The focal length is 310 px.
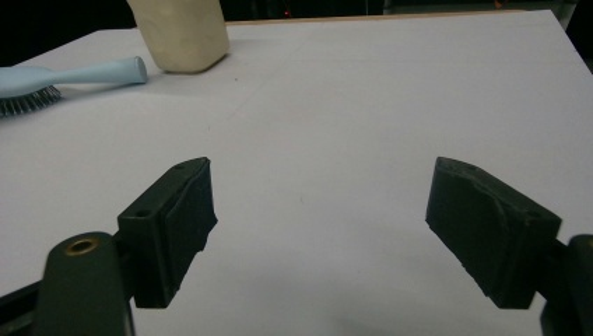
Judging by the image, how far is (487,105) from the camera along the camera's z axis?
0.24 m

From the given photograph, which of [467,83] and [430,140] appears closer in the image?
[430,140]

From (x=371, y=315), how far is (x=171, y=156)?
0.18 m

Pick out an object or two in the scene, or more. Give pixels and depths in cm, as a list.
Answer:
- brush (77, 73): 34.9 cm
- cup (182, 28): 33.0 cm

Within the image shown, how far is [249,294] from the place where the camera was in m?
0.14

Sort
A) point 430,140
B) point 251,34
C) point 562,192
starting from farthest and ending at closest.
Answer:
point 251,34
point 430,140
point 562,192

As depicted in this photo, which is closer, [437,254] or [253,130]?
[437,254]

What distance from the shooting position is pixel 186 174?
8.4 cm

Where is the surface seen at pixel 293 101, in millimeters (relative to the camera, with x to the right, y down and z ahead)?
(-3, -61, 281)

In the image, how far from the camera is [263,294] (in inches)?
5.61

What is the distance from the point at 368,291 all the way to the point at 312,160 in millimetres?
99

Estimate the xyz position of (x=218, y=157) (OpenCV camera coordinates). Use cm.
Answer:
(-5.8, -0.8, 22.9)

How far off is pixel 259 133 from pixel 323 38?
223 millimetres

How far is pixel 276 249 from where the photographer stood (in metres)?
0.16

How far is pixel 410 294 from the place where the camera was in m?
0.13

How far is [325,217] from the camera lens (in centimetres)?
17.3

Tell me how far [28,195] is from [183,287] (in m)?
0.17

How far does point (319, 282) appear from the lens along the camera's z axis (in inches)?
5.66
